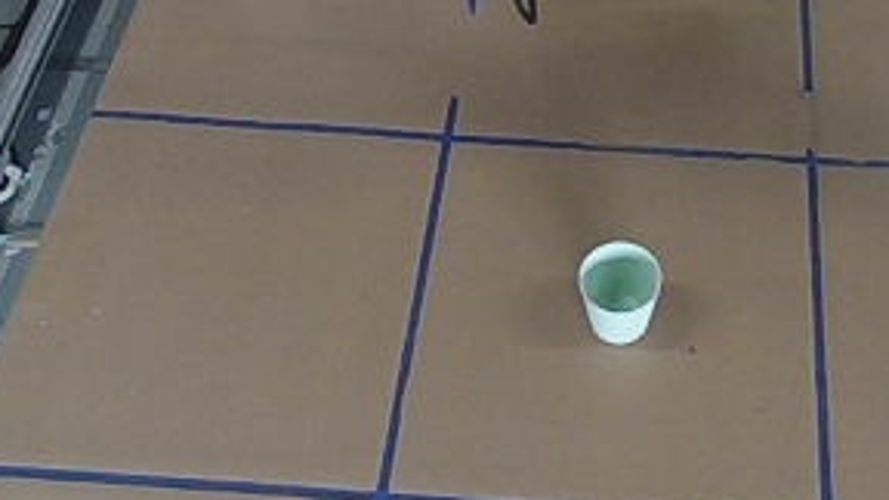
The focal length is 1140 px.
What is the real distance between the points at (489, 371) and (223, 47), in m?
0.533
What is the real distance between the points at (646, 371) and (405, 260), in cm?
27.2
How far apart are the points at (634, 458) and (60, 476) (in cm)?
52.2
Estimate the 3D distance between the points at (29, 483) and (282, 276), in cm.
29.0
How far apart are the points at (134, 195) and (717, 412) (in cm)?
65.2
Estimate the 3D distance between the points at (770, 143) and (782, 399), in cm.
30.4
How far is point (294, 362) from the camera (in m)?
1.098
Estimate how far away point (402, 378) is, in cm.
108.9
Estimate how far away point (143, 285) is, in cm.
114.8
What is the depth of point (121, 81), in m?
1.295
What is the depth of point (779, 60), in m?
1.319
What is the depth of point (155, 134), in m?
1.260
